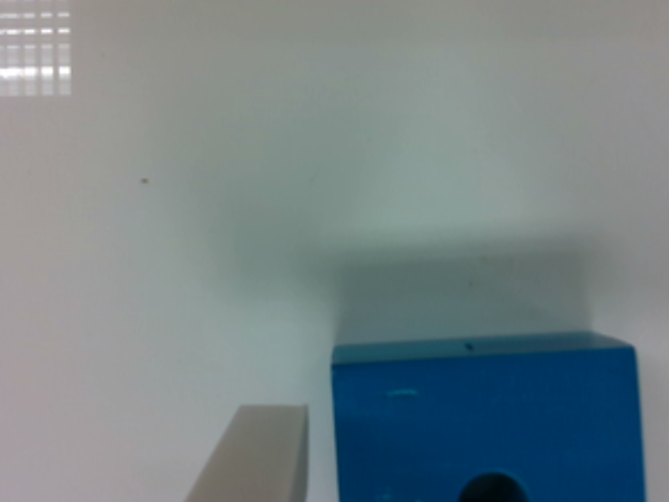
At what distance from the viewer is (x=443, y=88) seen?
13.2cm

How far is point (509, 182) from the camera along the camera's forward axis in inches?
5.25

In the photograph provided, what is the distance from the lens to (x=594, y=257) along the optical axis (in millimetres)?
134

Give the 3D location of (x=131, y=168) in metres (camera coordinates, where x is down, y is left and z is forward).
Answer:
(-0.016, 0.038, 0.134)

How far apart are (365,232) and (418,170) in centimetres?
1.5

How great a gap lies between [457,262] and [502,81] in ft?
0.12

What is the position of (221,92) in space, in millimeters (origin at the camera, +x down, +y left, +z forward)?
(-30, 21, 133)

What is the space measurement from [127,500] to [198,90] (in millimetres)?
79

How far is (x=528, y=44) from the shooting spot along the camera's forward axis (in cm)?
13.2

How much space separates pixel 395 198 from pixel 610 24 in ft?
0.17

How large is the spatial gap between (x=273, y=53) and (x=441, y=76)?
0.03 metres

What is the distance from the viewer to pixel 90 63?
0.13 metres

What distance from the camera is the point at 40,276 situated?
0.14 m

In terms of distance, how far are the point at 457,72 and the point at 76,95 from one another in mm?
72

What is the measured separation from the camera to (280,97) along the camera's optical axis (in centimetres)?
13.3

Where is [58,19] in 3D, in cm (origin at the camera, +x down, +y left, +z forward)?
(-4.4, 5.2, 13.4)

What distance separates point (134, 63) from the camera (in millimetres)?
133

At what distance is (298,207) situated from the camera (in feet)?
0.44
